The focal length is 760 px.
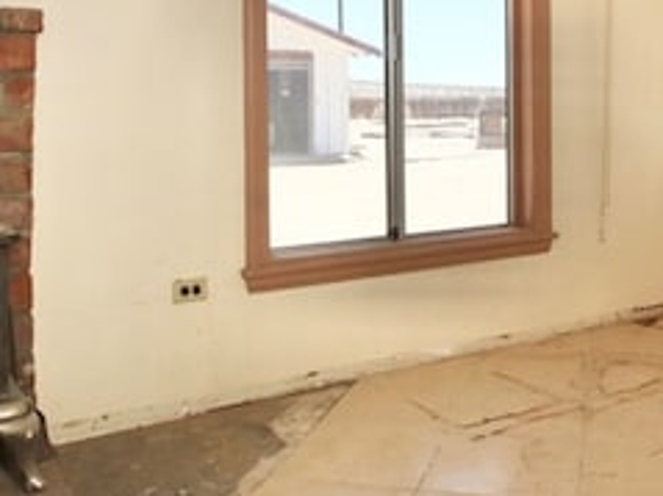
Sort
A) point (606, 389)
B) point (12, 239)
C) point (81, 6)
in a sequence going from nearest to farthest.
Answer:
point (12, 239), point (81, 6), point (606, 389)

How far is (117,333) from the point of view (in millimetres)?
2550

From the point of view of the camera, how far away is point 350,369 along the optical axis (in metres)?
2.99

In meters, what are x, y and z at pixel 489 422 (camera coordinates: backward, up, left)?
(-2.57, -0.55, -0.52)

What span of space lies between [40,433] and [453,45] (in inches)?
82.4

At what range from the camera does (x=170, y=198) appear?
101 inches

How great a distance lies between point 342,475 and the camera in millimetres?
2265

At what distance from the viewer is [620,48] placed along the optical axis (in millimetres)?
3376

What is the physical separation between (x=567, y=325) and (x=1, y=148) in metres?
2.44

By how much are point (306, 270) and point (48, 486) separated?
1.10 metres

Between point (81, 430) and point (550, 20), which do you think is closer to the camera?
point (81, 430)

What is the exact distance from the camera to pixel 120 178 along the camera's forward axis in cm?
247

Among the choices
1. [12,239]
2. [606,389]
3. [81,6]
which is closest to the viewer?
[12,239]

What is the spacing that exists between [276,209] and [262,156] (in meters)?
0.28

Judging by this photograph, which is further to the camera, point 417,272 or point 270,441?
point 417,272

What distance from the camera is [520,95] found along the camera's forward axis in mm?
3228

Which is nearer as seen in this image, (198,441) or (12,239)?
(12,239)

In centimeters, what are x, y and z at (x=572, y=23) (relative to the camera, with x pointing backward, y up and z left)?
(-324, 101, -109)

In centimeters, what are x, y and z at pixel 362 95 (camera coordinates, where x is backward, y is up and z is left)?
(-300, 62, -13)

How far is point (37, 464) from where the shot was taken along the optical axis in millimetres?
2060

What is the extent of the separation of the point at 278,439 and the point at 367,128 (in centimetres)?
122

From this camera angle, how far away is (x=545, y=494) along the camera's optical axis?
6.88 ft

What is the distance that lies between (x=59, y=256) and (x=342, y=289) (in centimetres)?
101
